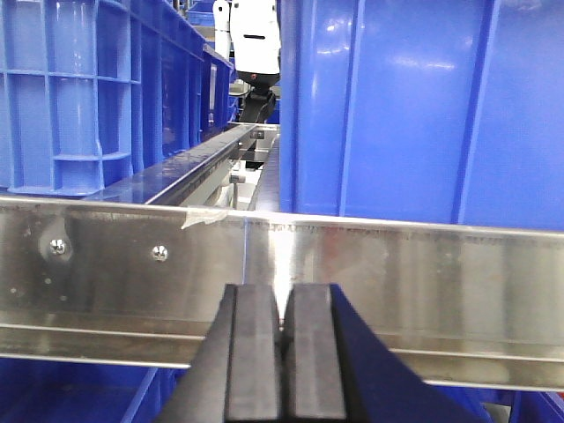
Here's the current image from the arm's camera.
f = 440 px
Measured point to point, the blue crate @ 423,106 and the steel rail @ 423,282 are 4.0 in apart.
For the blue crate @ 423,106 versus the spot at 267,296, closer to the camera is the spot at 267,296.
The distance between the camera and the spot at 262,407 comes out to 2.9 in.
